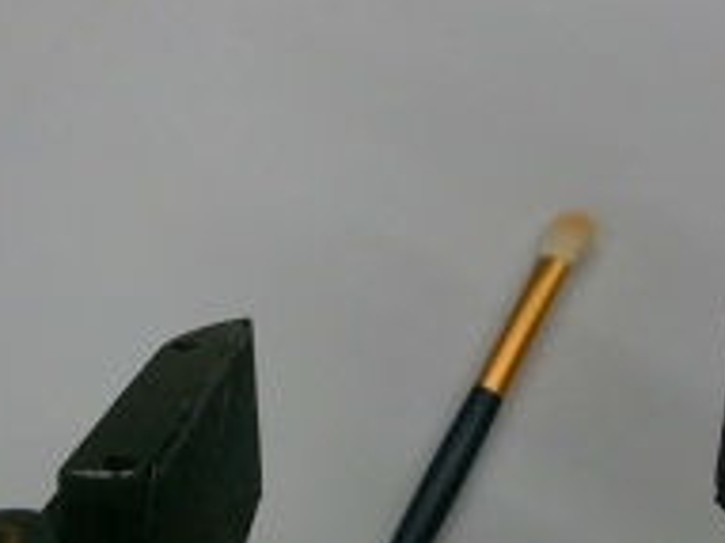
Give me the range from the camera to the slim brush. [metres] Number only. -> 0.164
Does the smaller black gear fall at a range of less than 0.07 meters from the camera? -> not in the image
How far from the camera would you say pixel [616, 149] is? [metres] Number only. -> 0.198
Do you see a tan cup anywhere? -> nope
